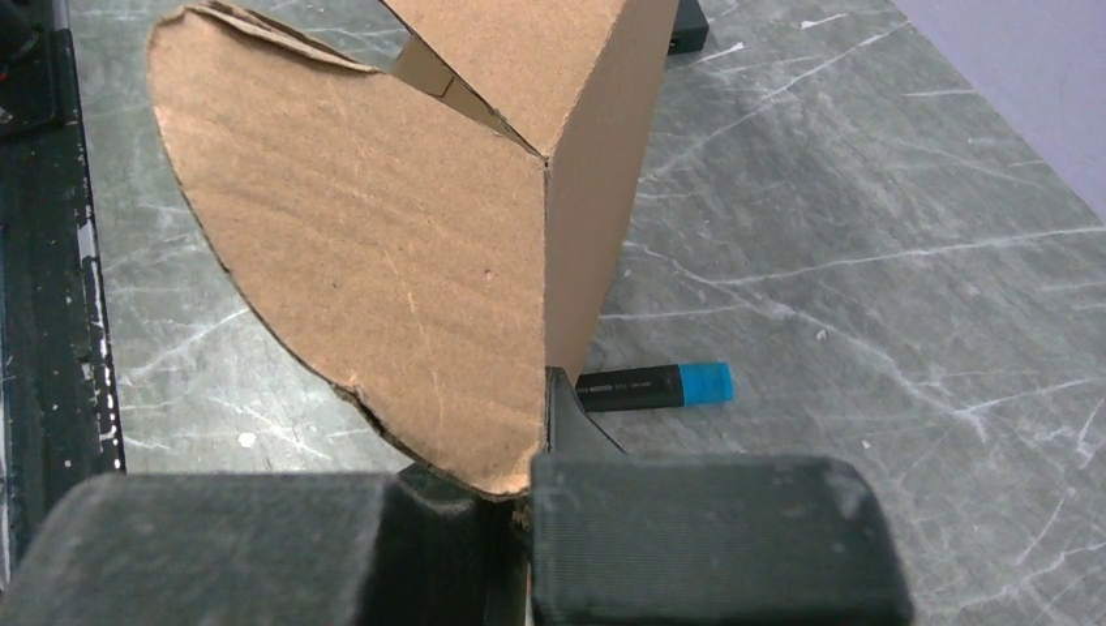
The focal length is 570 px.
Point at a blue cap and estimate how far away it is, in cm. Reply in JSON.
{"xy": [708, 384], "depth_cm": 35.8}
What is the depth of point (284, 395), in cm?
36.7
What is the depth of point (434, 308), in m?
0.08
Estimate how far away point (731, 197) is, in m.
0.43
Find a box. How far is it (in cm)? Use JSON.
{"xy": [408, 196], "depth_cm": 8.6}
